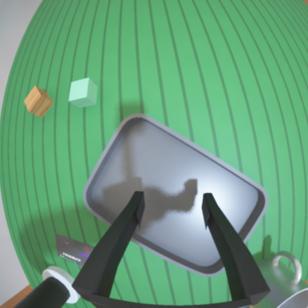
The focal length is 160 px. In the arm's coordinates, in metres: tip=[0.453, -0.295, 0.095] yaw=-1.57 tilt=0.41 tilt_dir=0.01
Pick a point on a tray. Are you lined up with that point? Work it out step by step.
Tray: at (171, 192)
Where the gripper would land: (173, 193)
Gap right in the image ≈ -0.003 m
Gap up in the image ≈ 0.001 m
Image right, in the arm's axes = (cos(yaw), sin(yaw)) = (cos(-1.57), sin(-1.57)) = (0.001, -1.000)
Image up, in the arm's axes = (-sin(yaw), cos(yaw)) = (1.000, 0.001)
Move = gap right × image right + gap up × image up = -0.003 × (0.001, -1.000) + 0.001 × (1.000, 0.001) = (0.001, 0.003) m
New position = tip + move = (0.453, -0.295) + (0.001, 0.003) = (0.454, -0.292) m
Length of the move = √(0.001² + 0.003²) = 0.003 m
Lined up (within 0.02 m)? 0.003 < 0.02, so yes
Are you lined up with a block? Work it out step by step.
Block: at (83, 93)
Where the gripper would land: (173, 193)
Gap right in the image ≈ -0.133 m
Gap up in the image ≈ 0.136 m
Image right, in the arm's axes = (cos(yaw), sin(yaw)) = (cos(-1.57), sin(-1.57)) = (0.001, -1.000)
Image up, in the arm's axes = (-sin(yaw), cos(yaw)) = (1.000, 0.001)
Move = gap right × image right + gap up × image up = -0.133 × (0.001, -1.000) + 0.136 × (1.000, 0.001) = (0.136, 0.133) m
New position = tip + move = (0.453, -0.295) + (0.136, 0.133) = (0.589, -0.162) m
Length of the move = √(0.136² + 0.133²) = 0.190 m
Lined up (within 0.02 m)? 0.190 ≥ 0.02, so no
